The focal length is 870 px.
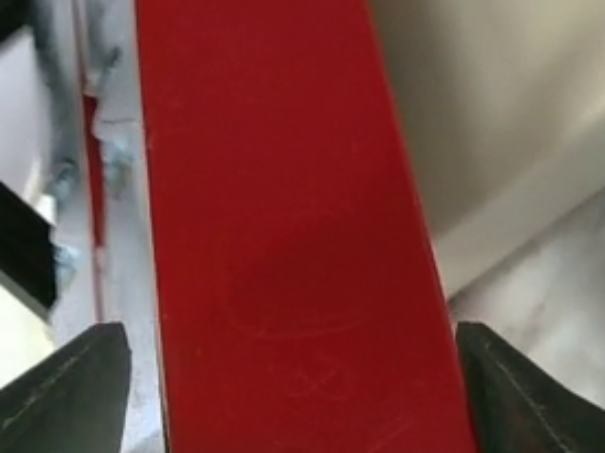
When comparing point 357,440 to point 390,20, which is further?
point 390,20

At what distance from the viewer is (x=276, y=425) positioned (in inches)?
4.50

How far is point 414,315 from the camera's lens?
0.123m

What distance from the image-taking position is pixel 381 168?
13.7 centimetres

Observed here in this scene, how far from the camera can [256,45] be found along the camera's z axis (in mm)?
149

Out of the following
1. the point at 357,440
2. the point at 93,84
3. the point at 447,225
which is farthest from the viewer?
the point at 93,84

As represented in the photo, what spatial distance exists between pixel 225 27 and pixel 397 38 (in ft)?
0.148

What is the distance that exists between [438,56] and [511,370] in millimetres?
74

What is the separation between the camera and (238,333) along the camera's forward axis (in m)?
0.122

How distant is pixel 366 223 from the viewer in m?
0.131

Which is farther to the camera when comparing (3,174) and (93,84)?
(3,174)

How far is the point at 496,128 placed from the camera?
15.4 cm

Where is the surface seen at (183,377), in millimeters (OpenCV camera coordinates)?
(-16, 21, 118)

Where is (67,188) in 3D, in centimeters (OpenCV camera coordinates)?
(-6.9, -1.1, 25.4)

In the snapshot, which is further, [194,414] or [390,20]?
[390,20]

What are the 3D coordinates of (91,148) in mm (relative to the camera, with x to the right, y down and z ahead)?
(-58, -21, 238)

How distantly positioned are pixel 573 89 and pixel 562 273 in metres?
0.049

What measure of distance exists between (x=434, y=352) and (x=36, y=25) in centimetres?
22.6

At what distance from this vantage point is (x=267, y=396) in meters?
0.116

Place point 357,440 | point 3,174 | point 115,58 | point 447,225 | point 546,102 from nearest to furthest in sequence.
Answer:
point 357,440 → point 546,102 → point 447,225 → point 115,58 → point 3,174

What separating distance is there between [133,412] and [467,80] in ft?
0.332

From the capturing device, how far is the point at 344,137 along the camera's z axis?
0.140 metres
